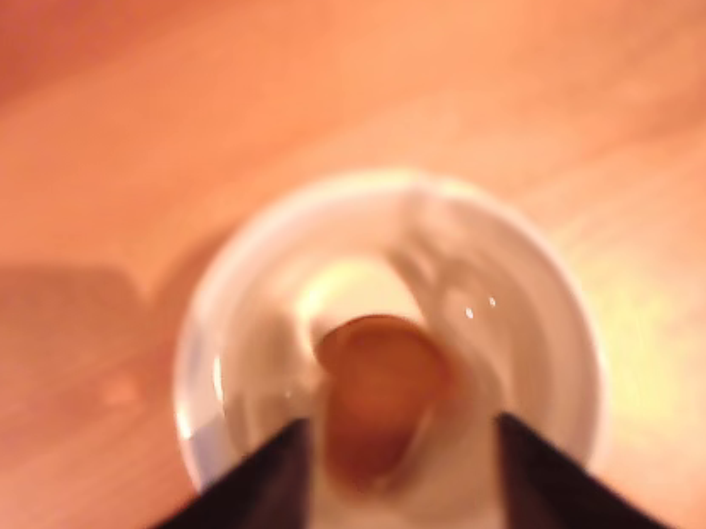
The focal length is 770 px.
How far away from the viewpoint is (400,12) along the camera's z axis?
8.87 inches

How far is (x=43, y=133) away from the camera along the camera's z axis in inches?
8.79

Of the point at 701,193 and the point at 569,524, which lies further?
the point at 701,193

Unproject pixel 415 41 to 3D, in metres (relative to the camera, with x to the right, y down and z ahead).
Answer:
(0.018, -0.065, 0.225)

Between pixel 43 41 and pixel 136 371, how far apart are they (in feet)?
0.325

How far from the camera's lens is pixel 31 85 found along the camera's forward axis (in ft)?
0.735

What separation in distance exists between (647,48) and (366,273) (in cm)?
10.5

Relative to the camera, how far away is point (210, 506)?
0.328ft

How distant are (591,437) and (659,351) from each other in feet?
0.268

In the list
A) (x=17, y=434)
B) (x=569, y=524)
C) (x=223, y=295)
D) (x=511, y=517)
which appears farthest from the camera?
(x=17, y=434)

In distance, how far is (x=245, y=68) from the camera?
0.736 feet

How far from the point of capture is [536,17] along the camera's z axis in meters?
0.225

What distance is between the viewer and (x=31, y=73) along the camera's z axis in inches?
8.83

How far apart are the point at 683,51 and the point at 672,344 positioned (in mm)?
85

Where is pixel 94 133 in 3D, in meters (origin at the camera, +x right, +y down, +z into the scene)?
(-0.074, -0.038, 0.223)

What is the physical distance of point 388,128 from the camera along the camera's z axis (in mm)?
223

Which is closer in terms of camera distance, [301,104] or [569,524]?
[569,524]
